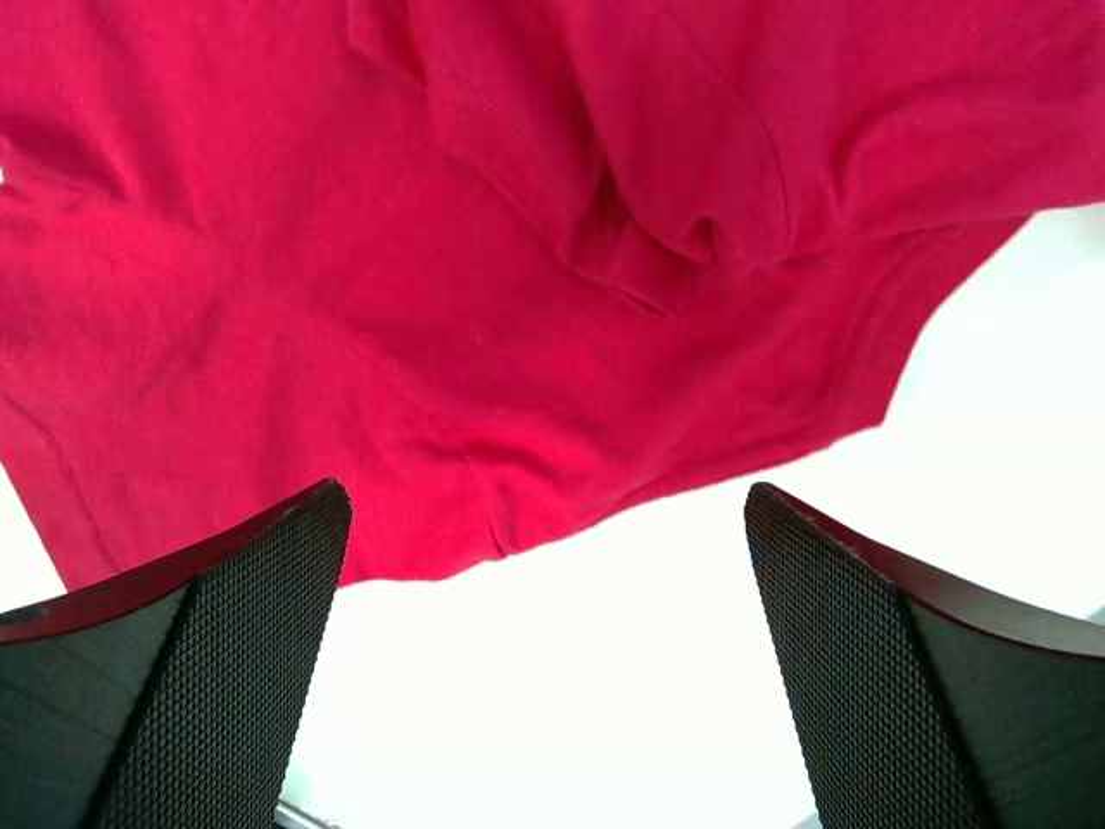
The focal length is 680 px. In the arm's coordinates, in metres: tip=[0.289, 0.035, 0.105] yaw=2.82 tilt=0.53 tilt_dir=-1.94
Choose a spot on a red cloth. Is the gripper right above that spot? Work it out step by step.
Red cloth: at (524, 268)
Where the gripper would land: (539, 382)
Error right in the picture: about -0.005 m
Error up in the picture: about 0.037 m
Picture right, in the arm's axes = (cos(yaw), sin(yaw)) = (cos(2.82), sin(2.82)) = (-0.949, 0.316)
Picture up, in the arm's axes = (-sin(yaw), cos(yaw)) = (-0.316, -0.949)
Move = error right * picture right + error up * picture up = -0.005 * (-0.949, 0.316) + 0.037 * (-0.316, -0.949) = (-0.007, -0.037) m
Target = tip + move = (0.289, 0.035) + (-0.007, -0.037) = (0.282, -0.002) m
Distance to move = sqrt((-0.007)^2 + (-0.037)^2) = 0.038 m
Lined up (within 0.02 m)? 0.038 >= 0.02, so no
